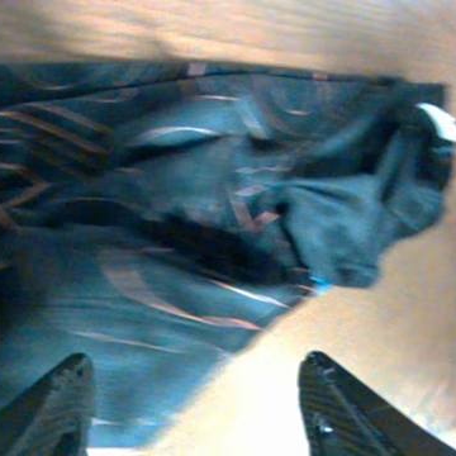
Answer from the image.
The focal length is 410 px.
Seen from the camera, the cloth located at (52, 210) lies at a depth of 14.2 centimeters.
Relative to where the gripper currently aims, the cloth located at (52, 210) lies 4.9 centimeters left and 1.5 centimeters up.
